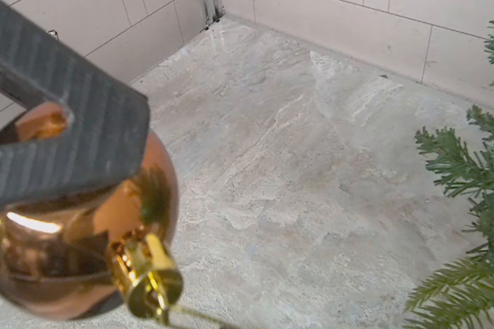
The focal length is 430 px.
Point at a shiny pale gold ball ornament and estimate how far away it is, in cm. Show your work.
Position in the image: (48, 250)
Endpoints: (2, 295), (178, 210)
Size in the image = √((178 − 2)² + (295 − 210)²) = 195 px
True size ≈ 4.2 cm
Distance from the camera = focal length × true size / size in the image = 430 × 4.2 / 195 = 9.3 cm
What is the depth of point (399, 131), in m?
0.539
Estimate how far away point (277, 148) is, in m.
0.556
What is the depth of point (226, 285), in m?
0.438
